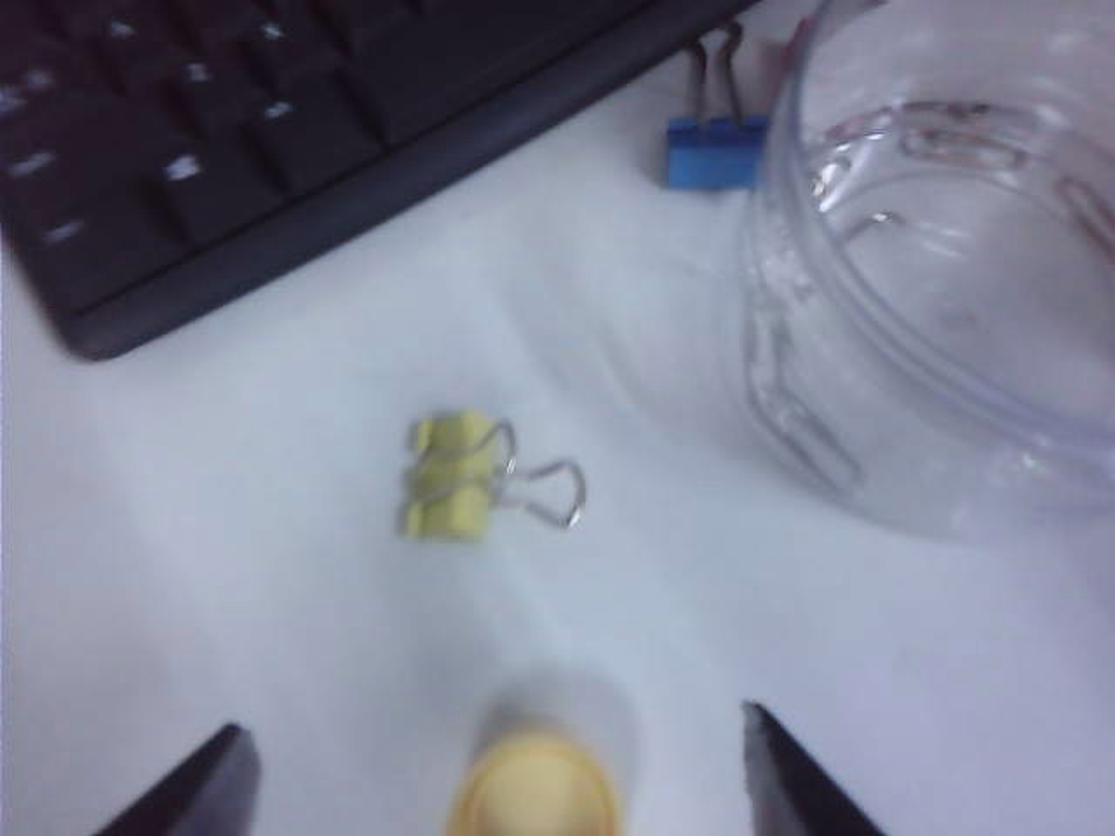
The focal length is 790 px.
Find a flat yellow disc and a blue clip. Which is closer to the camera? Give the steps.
Flat yellow disc: at (535, 795), depth ≈ 15.1 cm
Blue clip: at (711, 150), depth ≈ 18.7 cm
Depths: 15.1 < 18.7
Closer to the camera: flat yellow disc
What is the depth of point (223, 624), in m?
0.167
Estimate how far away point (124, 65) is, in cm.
18.0
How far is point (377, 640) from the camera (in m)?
0.165
